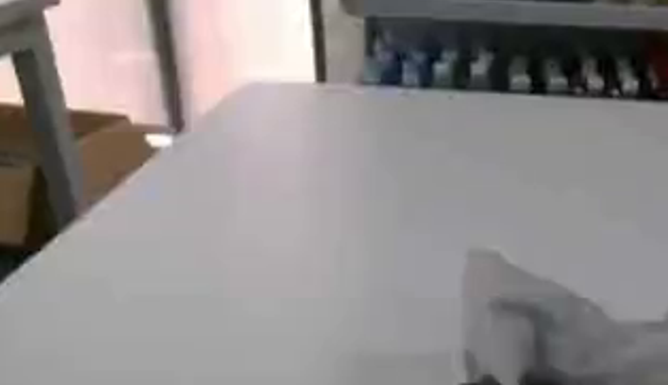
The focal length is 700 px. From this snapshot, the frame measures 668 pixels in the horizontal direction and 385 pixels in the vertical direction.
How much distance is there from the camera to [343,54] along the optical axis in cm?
137.5

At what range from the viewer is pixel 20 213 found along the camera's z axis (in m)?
1.863

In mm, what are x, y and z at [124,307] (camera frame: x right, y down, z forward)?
(-96, 55, 353)

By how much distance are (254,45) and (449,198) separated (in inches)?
68.83

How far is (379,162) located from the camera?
492mm

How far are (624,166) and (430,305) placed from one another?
213 mm

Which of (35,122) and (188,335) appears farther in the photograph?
(35,122)

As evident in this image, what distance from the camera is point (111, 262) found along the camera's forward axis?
39.2 centimetres

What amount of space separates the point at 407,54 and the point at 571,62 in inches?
13.73

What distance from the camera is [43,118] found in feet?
3.753

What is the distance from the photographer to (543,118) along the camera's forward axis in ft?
1.813

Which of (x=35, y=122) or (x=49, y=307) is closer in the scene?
(x=49, y=307)

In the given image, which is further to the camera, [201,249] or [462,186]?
[462,186]

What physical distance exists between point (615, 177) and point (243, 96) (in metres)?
0.325

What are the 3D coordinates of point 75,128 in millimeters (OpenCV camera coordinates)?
(-714, -178, 2169)

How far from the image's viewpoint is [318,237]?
40.2 cm

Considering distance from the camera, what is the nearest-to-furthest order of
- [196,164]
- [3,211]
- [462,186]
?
[462,186]
[196,164]
[3,211]

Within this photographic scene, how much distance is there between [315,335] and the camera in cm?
32.1

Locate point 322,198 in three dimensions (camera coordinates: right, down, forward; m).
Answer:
(-0.005, 0.004, 0.446)

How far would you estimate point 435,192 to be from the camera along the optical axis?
1.453ft

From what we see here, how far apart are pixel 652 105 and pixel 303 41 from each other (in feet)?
5.191

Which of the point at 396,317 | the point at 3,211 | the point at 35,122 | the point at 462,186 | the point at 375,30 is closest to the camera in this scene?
the point at 396,317

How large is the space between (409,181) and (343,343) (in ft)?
0.559
